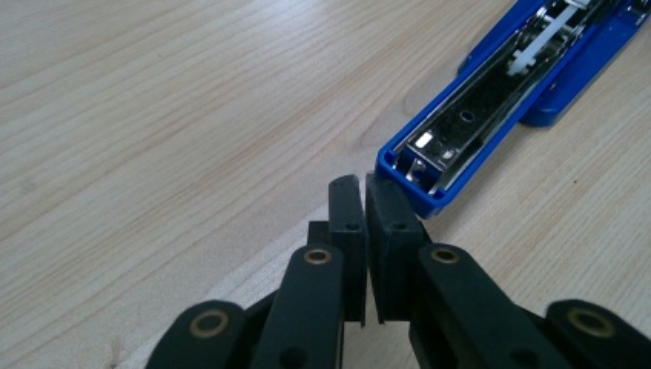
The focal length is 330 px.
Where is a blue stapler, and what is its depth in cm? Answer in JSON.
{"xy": [551, 42], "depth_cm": 12.8}
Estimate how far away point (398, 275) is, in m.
0.076
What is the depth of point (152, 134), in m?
0.145
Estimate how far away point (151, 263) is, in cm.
11.9
